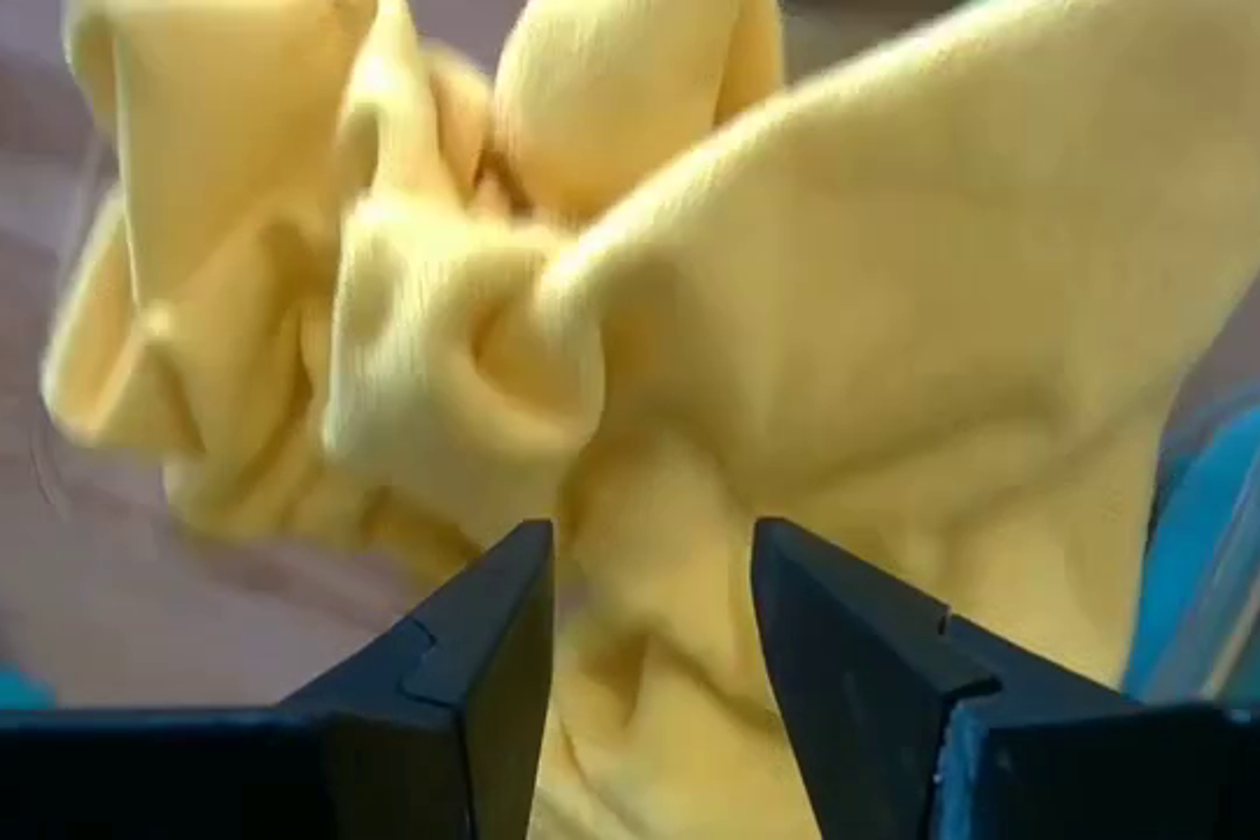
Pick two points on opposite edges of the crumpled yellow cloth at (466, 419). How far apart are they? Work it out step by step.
Real size ≈ 23.9 cm
Edges: (57, 419), (1165, 419)
Size in the image = 1165 - 57 = 1108 px
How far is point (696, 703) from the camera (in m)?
0.154
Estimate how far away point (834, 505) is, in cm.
15.2
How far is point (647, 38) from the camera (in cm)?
15.0
